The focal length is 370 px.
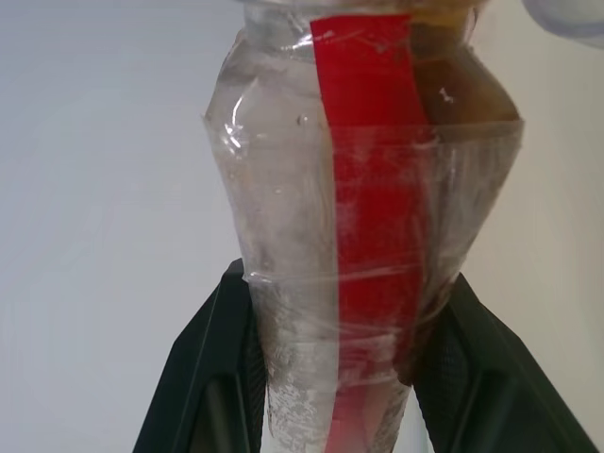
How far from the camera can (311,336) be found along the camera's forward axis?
66 millimetres

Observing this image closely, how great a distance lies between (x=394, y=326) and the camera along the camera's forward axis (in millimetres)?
65

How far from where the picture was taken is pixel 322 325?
0.064 m

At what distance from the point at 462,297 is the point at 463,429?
0.023 m

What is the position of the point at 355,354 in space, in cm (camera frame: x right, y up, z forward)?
(1.0, -2.3, 6.7)

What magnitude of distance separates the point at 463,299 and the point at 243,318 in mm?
40

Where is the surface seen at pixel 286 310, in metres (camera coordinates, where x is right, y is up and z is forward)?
(-0.003, -0.015, 0.065)

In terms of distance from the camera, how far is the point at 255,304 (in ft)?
0.228

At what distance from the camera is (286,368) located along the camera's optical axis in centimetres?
7.4

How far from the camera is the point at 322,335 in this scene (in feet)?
0.215

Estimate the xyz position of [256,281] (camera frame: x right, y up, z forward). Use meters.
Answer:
(-0.008, -0.010, 0.067)

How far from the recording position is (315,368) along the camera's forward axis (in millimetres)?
70

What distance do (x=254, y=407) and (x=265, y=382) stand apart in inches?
0.41

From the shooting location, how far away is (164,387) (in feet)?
0.197

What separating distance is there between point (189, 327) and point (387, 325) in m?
0.035

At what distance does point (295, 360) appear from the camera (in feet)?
0.233
